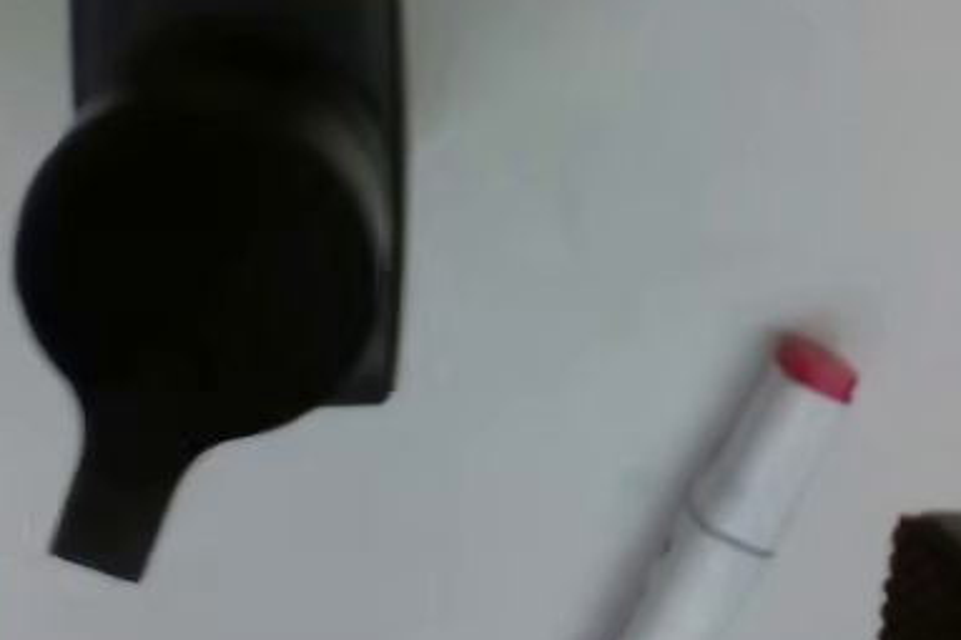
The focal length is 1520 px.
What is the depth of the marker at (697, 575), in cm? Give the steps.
True size ≈ 1.8 cm
Edge pixels: (661, 556), (744, 601)
Size in the image = √((744 - 661)² + (601 - 556)²) = 94 px
Depth = focal length · true size / size in the image = 1520 · 1.8 / 94 = 29.1 cm
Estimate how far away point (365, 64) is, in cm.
16.8
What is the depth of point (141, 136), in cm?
12.9
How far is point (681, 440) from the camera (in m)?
0.28
